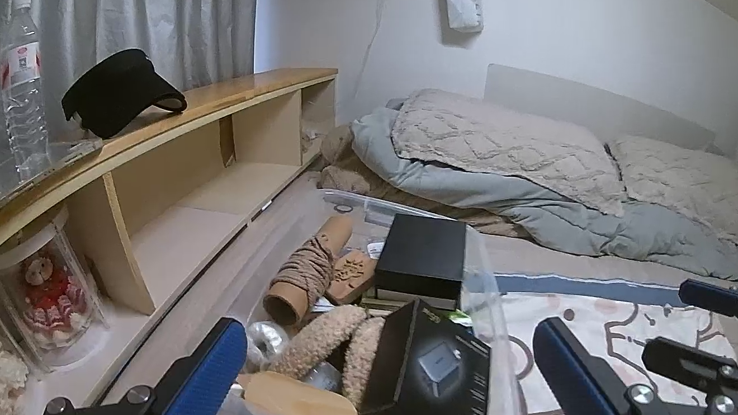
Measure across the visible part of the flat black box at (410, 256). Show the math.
Real span ≈ 9.1 cm
Edge pixels: (382, 251), (463, 266)
Apparent span = √((463 - 382)² + (266 - 251)²) = 82 px
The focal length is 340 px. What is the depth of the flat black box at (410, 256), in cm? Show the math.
Depth = focal length × real span / apparent span = 340 × 9.1 / 82 = 37.7 cm
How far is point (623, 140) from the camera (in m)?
1.00
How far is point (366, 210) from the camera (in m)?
0.52
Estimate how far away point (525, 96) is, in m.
1.13
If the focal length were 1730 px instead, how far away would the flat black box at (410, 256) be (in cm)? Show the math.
Depth = focal length × real span / apparent span = 1730 × 9.1 / 82 = 192.0 cm
